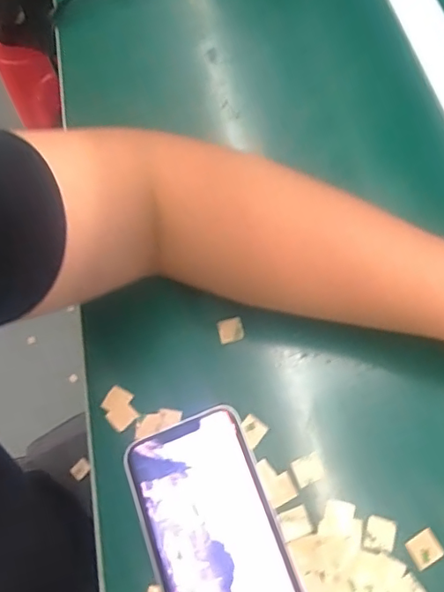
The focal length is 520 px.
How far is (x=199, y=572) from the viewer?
278mm

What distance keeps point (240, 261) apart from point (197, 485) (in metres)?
0.131

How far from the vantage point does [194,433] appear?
0.308m

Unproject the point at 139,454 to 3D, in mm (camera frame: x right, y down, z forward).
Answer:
(-47, 93, 309)

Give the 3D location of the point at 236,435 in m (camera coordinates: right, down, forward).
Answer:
(0.010, 0.083, 0.305)

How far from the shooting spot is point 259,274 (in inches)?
11.57

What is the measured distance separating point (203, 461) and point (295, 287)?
0.114 m

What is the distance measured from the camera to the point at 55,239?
0.813ft

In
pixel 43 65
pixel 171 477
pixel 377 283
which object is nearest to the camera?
pixel 377 283

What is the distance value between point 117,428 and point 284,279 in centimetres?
14.2

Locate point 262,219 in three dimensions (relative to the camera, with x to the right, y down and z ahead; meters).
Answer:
(0.023, -0.041, 0.275)

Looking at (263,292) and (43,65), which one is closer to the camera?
(263,292)

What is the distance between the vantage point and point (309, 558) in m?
0.278

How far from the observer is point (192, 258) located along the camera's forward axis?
0.295 metres

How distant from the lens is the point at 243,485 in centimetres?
29.3

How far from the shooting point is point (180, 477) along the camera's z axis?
30.1cm

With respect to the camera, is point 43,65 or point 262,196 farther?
point 43,65

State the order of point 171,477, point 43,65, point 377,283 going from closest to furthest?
point 377,283 < point 171,477 < point 43,65

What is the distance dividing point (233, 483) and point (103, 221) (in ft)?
0.529

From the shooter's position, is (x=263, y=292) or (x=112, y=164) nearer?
(x=112, y=164)

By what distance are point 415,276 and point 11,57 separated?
3.338 feet

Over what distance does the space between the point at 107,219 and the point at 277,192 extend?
0.295 feet

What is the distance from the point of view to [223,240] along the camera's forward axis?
28.2cm
